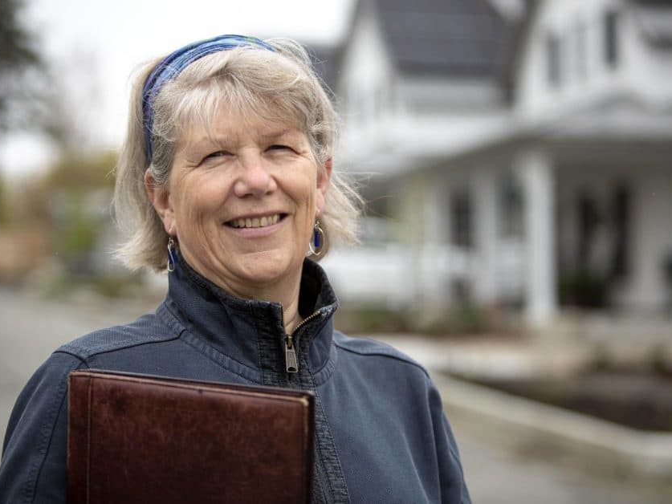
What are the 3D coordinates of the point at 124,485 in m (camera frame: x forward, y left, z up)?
(1.51, 0.36, -0.40)

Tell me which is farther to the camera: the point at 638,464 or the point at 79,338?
the point at 638,464

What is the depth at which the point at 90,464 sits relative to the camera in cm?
153

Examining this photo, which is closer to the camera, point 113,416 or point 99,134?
point 113,416

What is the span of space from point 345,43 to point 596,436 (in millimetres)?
23198

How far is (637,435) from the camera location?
748cm

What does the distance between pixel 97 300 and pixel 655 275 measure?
15153mm

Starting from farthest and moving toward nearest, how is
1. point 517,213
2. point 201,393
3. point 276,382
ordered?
point 517,213, point 276,382, point 201,393

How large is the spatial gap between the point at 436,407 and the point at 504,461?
19.2 ft

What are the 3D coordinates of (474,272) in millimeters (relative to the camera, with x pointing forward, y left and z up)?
(19623, -3092, -456)

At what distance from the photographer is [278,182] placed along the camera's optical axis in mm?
1863

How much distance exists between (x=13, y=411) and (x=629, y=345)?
1331cm

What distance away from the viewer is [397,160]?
76.0 ft

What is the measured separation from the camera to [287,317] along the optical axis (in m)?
1.98

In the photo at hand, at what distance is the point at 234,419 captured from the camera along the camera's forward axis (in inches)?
58.5

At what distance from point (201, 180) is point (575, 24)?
1802cm

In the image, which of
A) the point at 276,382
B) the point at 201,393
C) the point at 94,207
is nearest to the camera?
the point at 201,393

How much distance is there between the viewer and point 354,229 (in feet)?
7.74

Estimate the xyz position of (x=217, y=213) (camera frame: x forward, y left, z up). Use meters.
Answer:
(1.82, 0.24, 0.08)

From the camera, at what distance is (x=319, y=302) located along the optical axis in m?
2.05

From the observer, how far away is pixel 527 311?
15.8 meters

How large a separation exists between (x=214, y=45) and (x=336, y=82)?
3017 cm

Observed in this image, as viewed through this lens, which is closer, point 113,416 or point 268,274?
point 113,416
